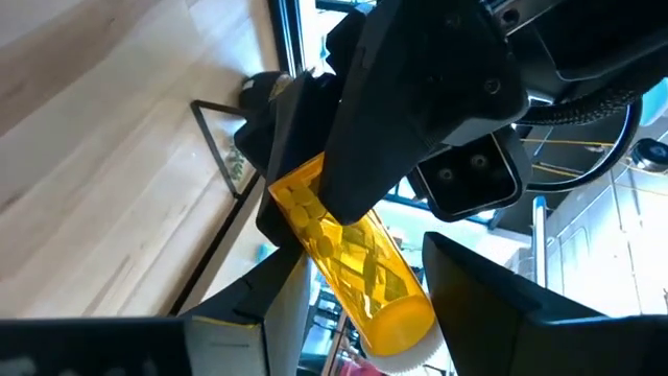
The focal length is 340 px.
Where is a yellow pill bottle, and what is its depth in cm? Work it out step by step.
Position in the image: (353, 251)
Edge pixels: (329, 283), (394, 244)
Size in pixels = √((394 - 329)² + (283 - 244)²) = 76 px
Real size ≈ 2.3 cm
Depth = focal length × real size / size in pixels = 340 × 2.3 / 76 = 10.3 cm
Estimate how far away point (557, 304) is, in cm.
6.2
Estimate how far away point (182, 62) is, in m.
0.381
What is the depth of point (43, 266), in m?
0.284
